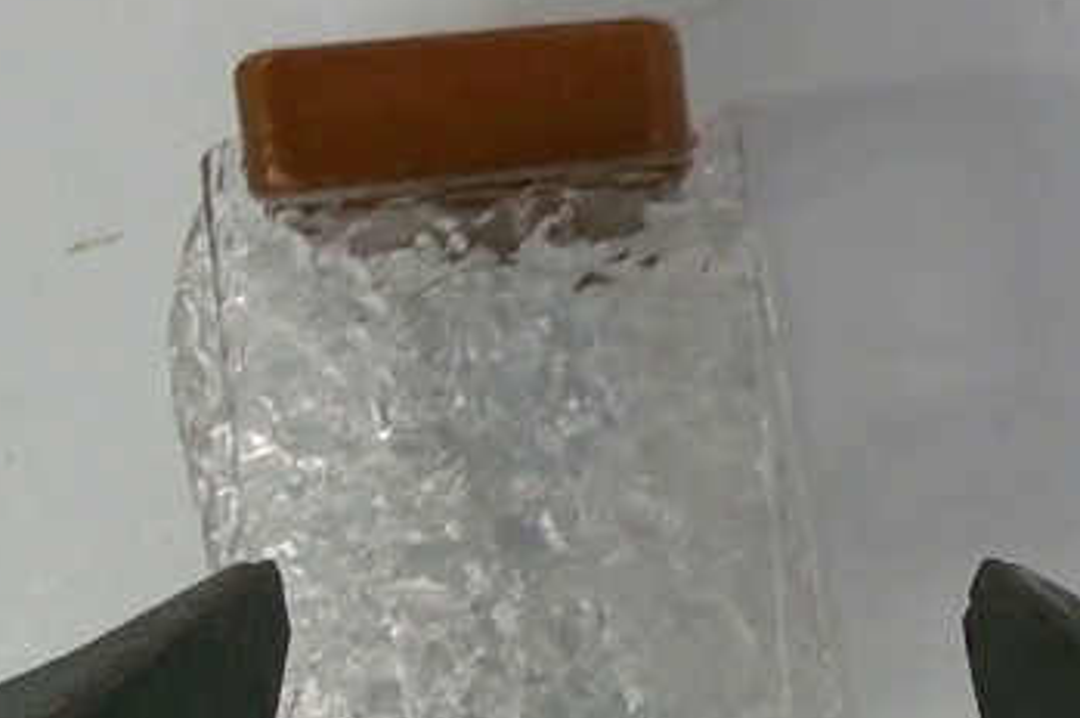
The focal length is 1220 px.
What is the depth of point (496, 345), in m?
0.239
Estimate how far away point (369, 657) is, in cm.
24.2
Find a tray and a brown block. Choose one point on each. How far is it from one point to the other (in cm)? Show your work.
Tray: pixel (515, 598), depth ≈ 24.4 cm
Brown block: pixel (462, 112), depth ≈ 16.3 cm
Offset across the image ≈ 7.5 cm
Depth offset = 24.4 - 16.3 = 8.1 cm
Straight-line distance = √(offset across the image² + depth offset²) = √(7.5² + 8.1²) = 11.0 cm
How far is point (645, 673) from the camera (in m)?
0.246
